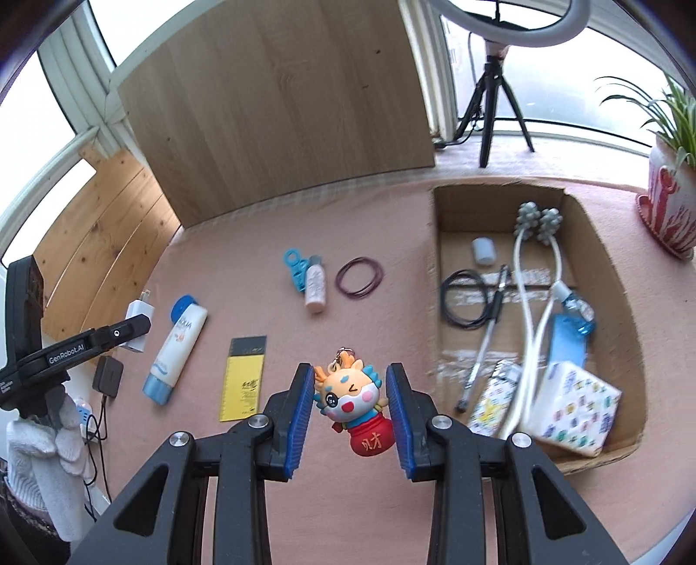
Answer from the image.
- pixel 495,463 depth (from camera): 6.0 centimetres
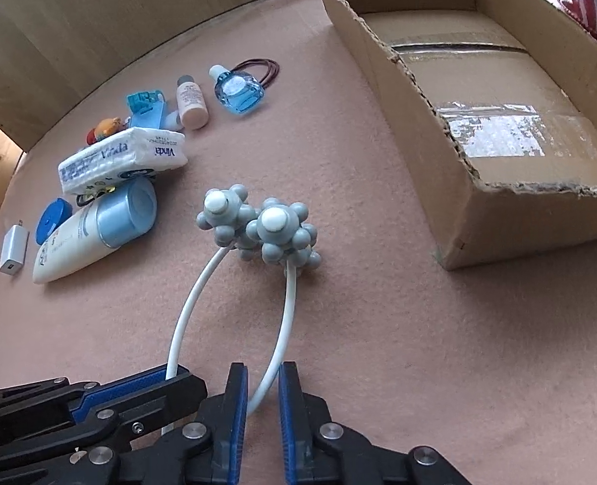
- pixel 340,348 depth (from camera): 12.3 centimetres
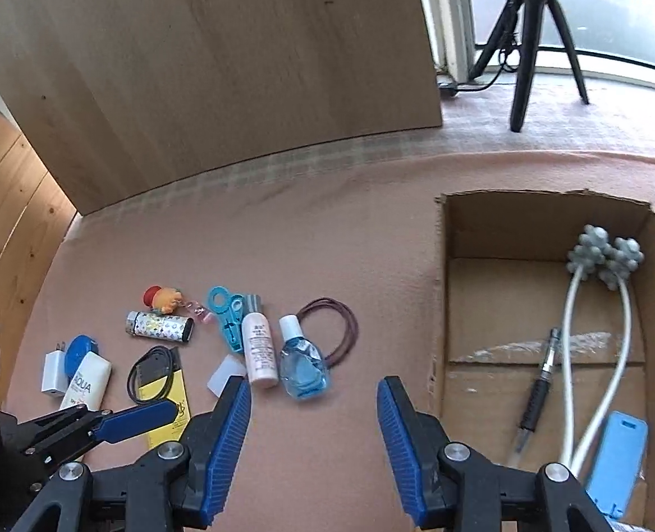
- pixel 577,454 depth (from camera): 13.5 centimetres
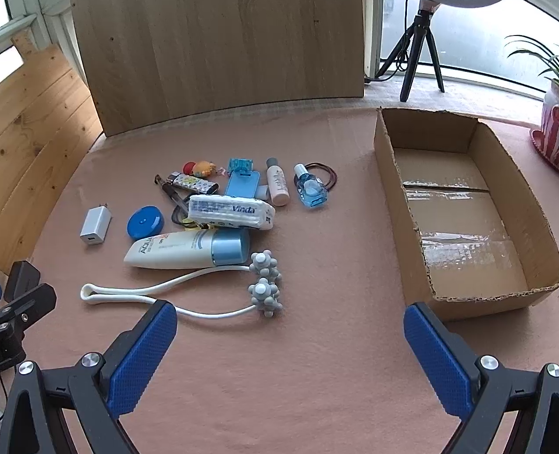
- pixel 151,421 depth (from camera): 17.8 centimetres
